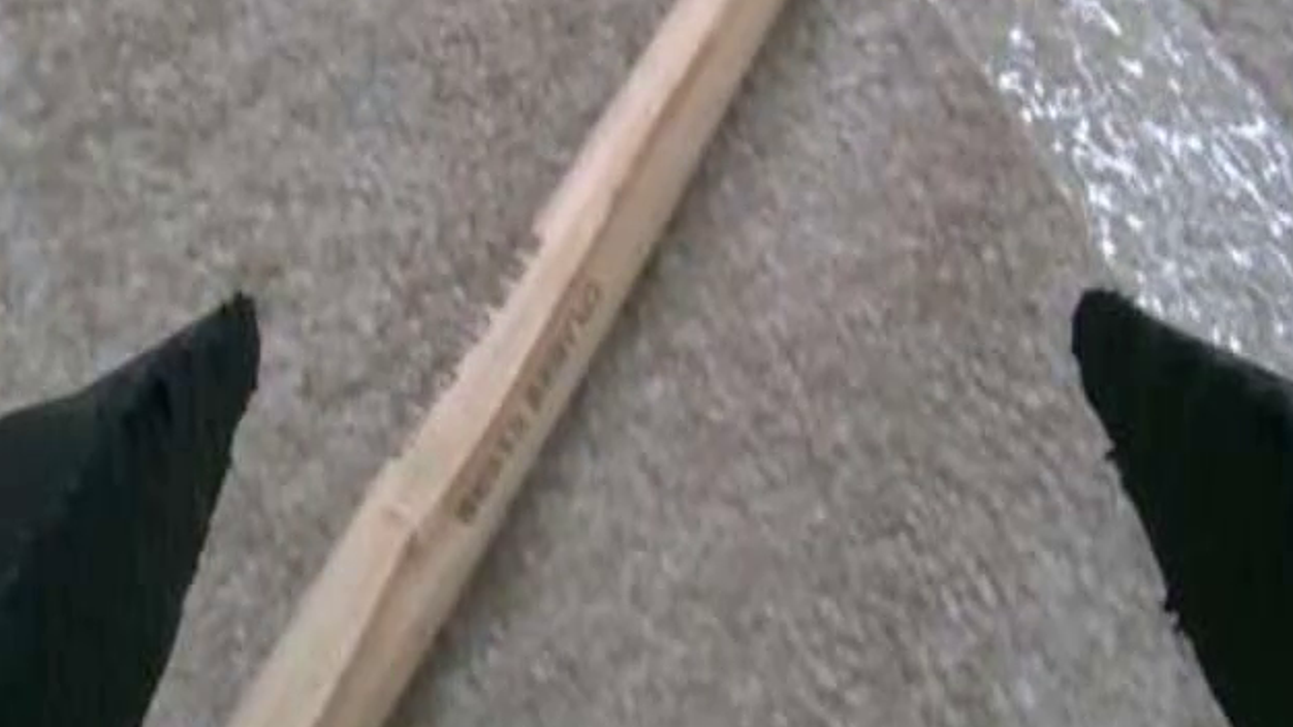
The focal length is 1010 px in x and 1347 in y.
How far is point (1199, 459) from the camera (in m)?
0.103
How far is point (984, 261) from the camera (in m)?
0.176
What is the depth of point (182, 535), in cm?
10.6
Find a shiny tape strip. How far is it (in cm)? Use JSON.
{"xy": [1219, 219], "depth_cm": 17.8}
